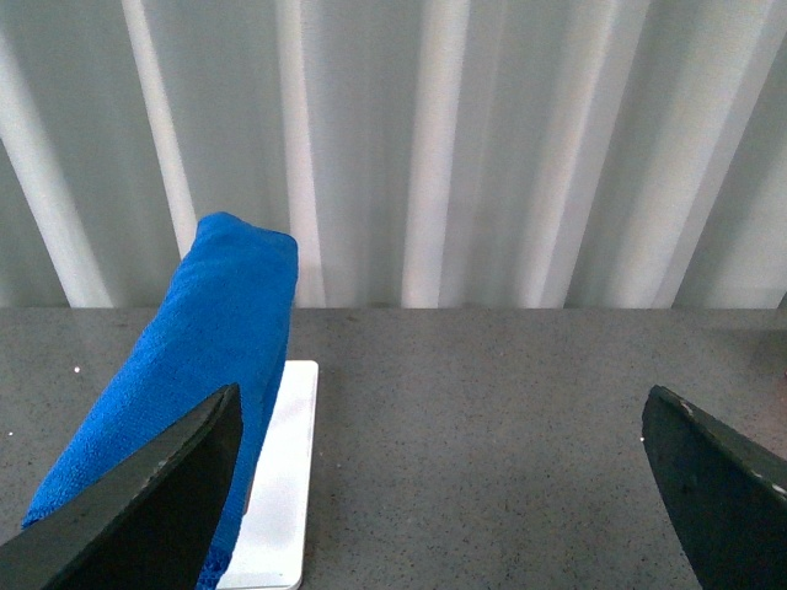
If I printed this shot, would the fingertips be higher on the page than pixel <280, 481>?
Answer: yes
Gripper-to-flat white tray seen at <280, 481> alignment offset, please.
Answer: left 10.4 centimeters, then down 27.0 centimeters
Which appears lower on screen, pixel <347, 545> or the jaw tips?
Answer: pixel <347, 545>
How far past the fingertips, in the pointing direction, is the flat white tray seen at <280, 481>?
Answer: 20.7 centimeters
